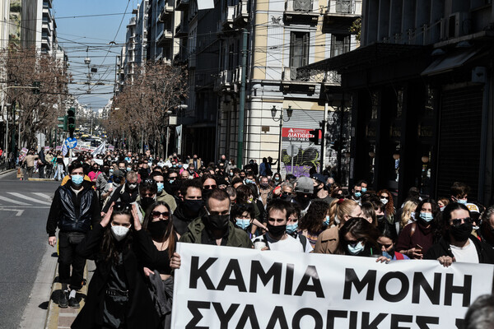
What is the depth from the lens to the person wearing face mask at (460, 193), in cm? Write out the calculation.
Edge pixels: (459, 182), (459, 203)
Real size parallel to the image plane ≈ 29.0 cm
Size in the image = 203 - 182 = 21 px
Focal length ≈ 860 px
Distance = focal length × real size / size in the image = 860 × 29.0 / 21 = 1187.6 cm
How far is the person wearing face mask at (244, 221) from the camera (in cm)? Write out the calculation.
Edge pixels: (250, 204), (248, 237)
Real size parallel to the image plane ≈ 33.9 cm
Size in the image = √((250 - 248)² + (237 - 204)²) = 33 px
Distance = focal length × real size / size in the image = 860 × 33.9 / 33 = 883.5 cm
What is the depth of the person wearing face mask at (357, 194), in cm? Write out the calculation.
Edge pixels: (359, 183), (357, 203)
Real size parallel to the image plane ≈ 36.4 cm
Size in the image = √((359 - 357)² + (203 - 183)²) = 20 px
Distance = focal length × real size / size in the image = 860 × 36.4 / 20 = 1565.2 cm
